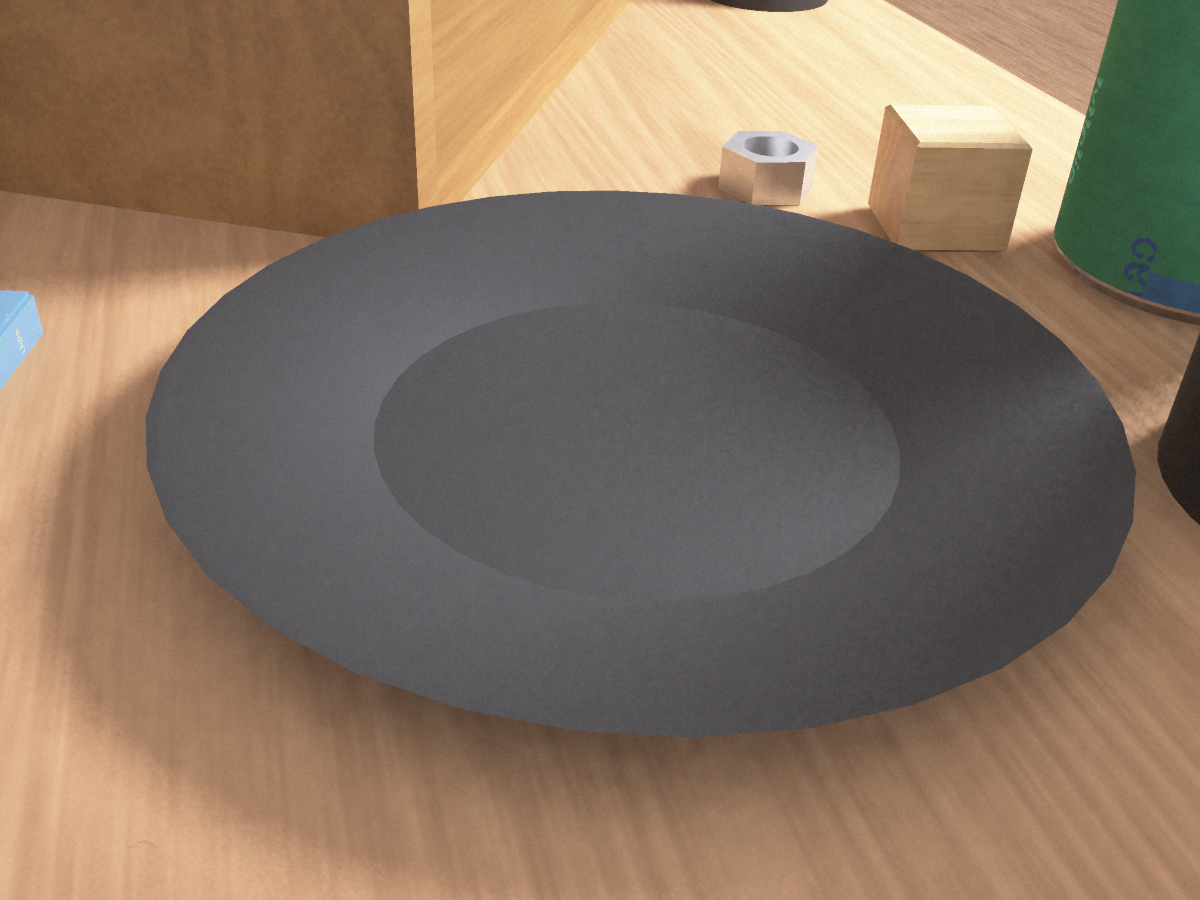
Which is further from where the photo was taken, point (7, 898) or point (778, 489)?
point (778, 489)

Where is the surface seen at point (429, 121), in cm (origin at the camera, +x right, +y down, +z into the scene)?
(-4.4, -8.6, 31.1)

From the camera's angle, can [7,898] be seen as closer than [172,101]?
Yes

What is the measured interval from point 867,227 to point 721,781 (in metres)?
0.21

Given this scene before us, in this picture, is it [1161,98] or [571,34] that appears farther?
[571,34]

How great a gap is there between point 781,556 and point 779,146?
0.621 feet

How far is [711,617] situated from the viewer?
19.6 centimetres

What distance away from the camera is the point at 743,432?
248mm

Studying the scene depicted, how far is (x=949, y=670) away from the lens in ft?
0.58

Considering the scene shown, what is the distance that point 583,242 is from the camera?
11.92 inches

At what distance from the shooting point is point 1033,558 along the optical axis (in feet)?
0.66

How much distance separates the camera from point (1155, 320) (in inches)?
12.01

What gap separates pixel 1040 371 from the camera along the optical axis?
0.25 m

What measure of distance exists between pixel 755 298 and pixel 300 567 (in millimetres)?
142

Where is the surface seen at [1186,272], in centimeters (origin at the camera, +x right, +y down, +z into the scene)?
(14.5, -4.4, 29.5)

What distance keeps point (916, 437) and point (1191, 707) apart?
0.07 meters

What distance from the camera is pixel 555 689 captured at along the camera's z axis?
17.1 cm

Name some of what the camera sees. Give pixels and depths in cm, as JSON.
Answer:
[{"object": "block", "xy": [948, 177], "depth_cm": 32.0}, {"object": "nut", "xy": [767, 172], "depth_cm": 34.9}]
